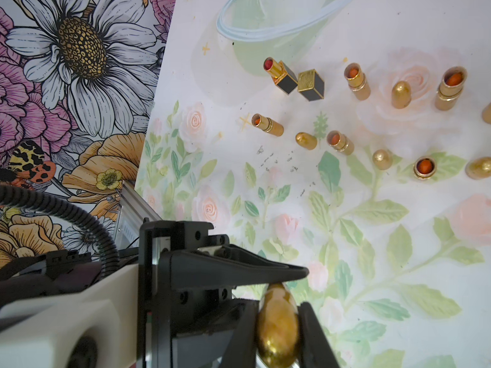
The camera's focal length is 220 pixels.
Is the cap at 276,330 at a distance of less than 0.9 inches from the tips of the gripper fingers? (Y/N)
Y
